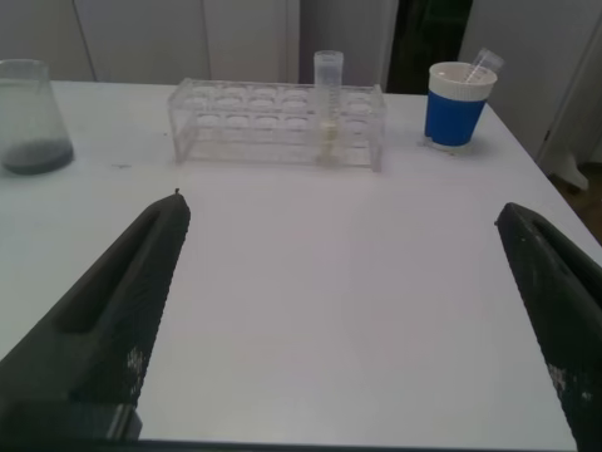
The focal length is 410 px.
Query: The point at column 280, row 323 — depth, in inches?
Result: 12.0in
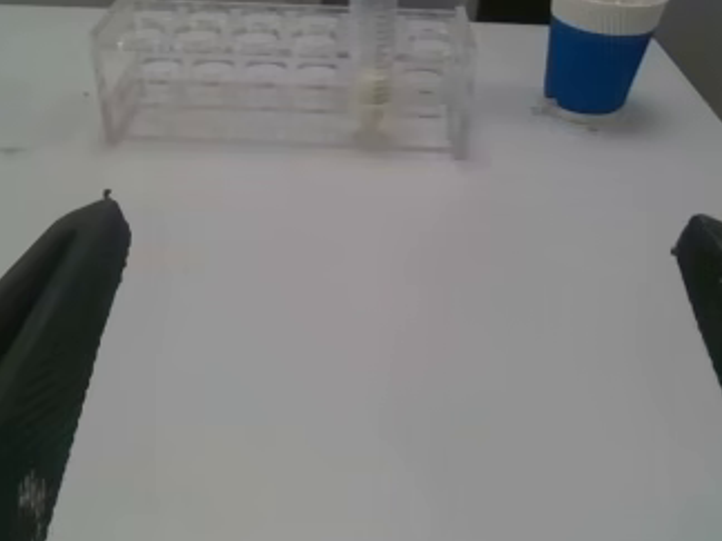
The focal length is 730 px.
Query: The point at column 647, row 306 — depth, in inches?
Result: 14.7in
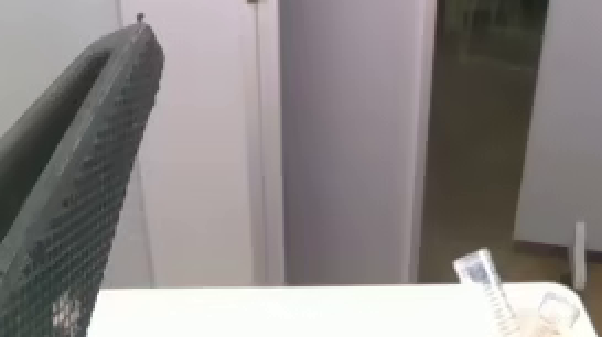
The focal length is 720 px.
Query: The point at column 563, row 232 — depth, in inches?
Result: 70.1in
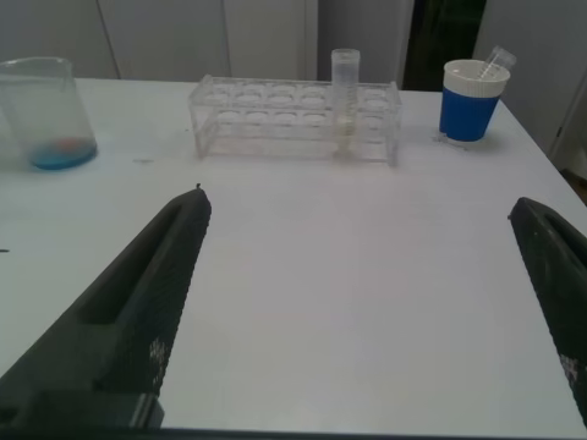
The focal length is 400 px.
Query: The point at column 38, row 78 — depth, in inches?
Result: 16.5in
